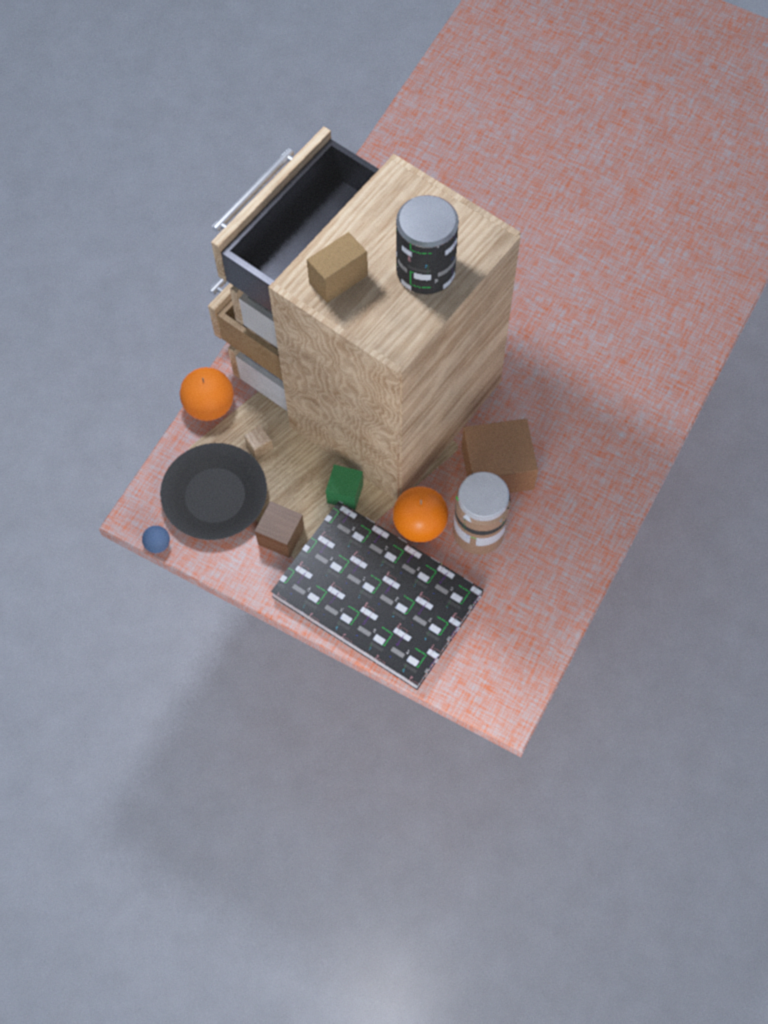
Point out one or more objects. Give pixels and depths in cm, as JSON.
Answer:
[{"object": "block", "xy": [344, 486], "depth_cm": 199.6}, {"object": "ball", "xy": [155, 539], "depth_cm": 197.3}]

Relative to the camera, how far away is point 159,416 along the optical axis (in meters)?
2.846

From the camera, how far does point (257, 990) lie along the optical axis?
2396mm

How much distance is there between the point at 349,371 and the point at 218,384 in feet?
1.064

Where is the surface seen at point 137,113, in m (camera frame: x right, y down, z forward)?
(-0.556, -0.899, 3.159)

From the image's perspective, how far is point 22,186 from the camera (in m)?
3.080

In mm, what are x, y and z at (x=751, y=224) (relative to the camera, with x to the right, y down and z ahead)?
(584, -457, 2225)

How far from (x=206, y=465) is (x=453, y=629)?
0.441 metres

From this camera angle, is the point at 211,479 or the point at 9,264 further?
the point at 9,264

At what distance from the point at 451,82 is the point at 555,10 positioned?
0.239m

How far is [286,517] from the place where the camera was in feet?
6.464

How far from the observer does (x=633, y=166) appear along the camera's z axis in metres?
2.273

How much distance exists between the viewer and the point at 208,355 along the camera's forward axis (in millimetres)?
2903

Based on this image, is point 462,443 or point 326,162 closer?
point 326,162

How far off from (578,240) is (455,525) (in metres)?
0.554

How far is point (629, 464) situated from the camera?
2.056 metres

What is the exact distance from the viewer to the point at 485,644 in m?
1.946

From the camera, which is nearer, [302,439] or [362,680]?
[302,439]
